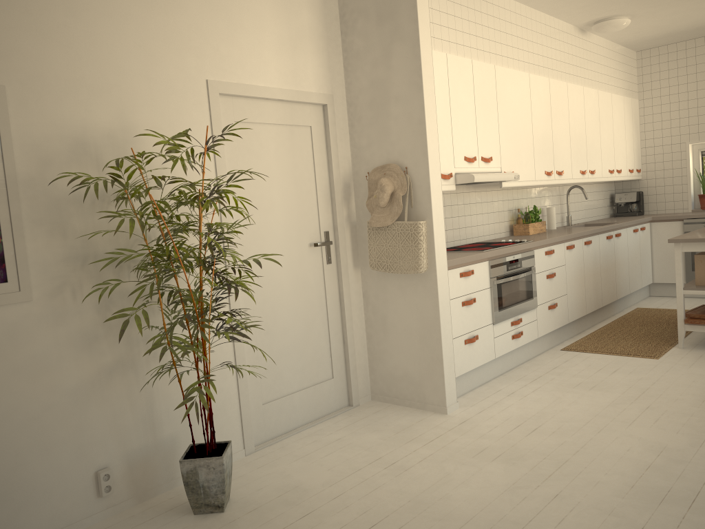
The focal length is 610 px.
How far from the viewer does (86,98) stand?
2.72 metres

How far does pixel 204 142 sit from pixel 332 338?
4.89ft

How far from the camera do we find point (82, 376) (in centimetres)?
269

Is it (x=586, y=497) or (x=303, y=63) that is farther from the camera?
(x=303, y=63)

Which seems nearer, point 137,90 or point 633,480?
point 633,480

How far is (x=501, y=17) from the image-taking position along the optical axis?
192 inches

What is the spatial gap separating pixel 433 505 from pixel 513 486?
1.29ft

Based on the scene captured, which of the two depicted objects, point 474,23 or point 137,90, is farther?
point 474,23

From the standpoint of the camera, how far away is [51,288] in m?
2.60

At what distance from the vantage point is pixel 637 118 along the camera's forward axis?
7351 millimetres

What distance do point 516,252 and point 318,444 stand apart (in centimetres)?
211

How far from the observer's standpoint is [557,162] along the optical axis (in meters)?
5.64

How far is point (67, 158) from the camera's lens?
104 inches

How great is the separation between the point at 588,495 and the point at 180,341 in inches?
74.3

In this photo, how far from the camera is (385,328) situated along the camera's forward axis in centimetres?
400

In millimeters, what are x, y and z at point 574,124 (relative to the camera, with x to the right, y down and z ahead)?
(2159, -1319, 5936)

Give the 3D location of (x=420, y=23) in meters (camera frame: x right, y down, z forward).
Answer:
(0.40, -1.38, 3.57)

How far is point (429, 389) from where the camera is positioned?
12.5 feet

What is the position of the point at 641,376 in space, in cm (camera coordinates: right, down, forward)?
(197, 79, 417)

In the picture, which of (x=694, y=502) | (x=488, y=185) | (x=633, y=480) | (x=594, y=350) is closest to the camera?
(x=694, y=502)

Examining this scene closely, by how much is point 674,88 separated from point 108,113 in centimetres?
667

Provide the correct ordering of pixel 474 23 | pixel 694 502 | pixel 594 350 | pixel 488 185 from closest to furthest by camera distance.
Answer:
pixel 694 502 → pixel 474 23 → pixel 594 350 → pixel 488 185

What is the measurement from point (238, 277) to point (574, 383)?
2.57 metres
